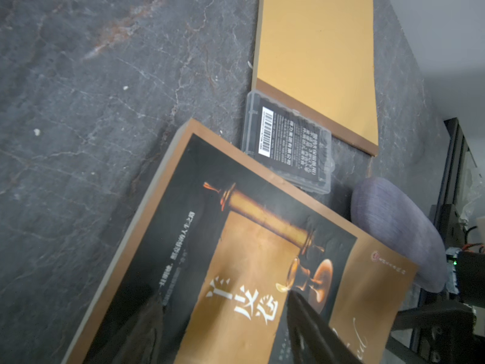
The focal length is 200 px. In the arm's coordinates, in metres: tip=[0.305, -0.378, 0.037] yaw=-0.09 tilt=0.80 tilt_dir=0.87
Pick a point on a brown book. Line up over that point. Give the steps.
Brown book: pixel (231, 239)
Going straight down, the gripper lands at: (211, 289)
Gap right in the image ≈ 0.011 m
Gap up in the image ≈ 0.024 m
Image right, in the arm's axes = (cos(yaw), sin(yaw)) = (cos(-0.09), sin(-0.09)) = (0.996, -0.090)
Image up, in the arm's axes = (-sin(yaw), cos(yaw)) = (0.090, 0.996)
Move = gap right × image right + gap up × image up = 0.011 × (0.996, -0.090) + 0.024 × (0.090, 0.996) = (0.013, 0.023) m
Target = tip + move = (0.305, -0.378) + (0.013, 0.023) = (0.318, -0.355) m
Length of the move = √(0.013² + 0.023²) = 0.026 m
Already lined up (within 0.02 m)? 0.026 ≥ 0.02, so no
